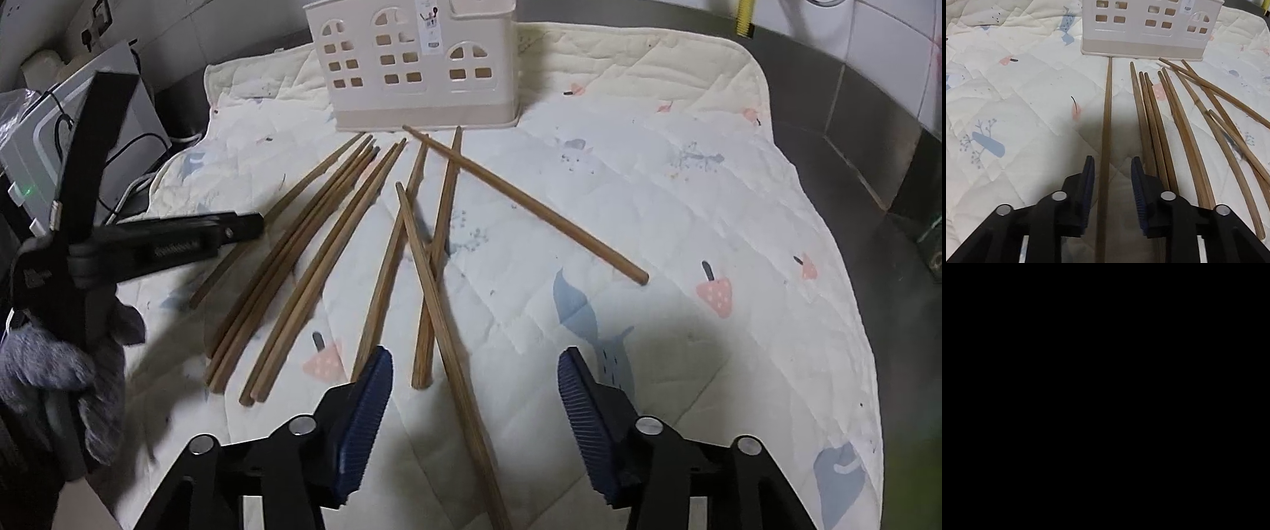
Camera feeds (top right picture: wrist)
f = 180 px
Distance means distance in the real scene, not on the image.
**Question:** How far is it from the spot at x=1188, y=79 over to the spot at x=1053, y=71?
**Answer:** 17.1 cm

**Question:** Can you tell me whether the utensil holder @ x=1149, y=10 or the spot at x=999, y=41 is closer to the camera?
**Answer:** The utensil holder @ x=1149, y=10

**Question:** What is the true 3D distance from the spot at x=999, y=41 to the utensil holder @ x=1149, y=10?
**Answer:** 23.2 cm

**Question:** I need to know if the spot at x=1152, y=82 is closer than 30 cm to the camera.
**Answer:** Yes

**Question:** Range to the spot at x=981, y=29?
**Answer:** 22.4 cm

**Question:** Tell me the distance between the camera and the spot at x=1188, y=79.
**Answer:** 21.5 cm

